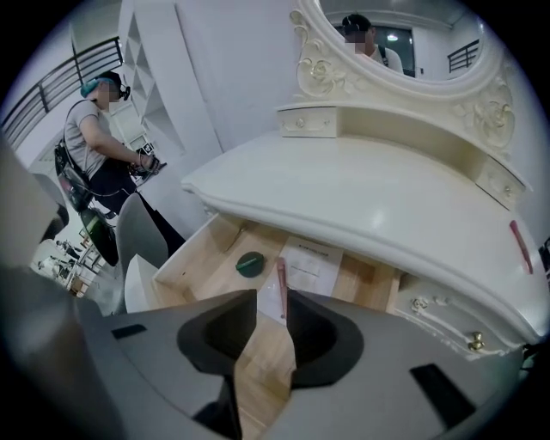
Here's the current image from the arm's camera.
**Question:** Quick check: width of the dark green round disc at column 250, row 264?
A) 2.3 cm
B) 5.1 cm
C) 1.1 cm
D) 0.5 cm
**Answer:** B

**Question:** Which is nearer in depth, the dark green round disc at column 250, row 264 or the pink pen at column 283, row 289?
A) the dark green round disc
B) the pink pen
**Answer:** B

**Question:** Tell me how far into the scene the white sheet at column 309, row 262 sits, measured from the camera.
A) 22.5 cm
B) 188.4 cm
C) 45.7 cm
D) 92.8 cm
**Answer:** A

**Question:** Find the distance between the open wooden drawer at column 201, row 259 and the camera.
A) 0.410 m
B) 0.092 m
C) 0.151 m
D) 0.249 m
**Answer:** D

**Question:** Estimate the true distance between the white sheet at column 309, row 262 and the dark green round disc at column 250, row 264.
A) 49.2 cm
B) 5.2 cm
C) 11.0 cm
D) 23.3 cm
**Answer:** C

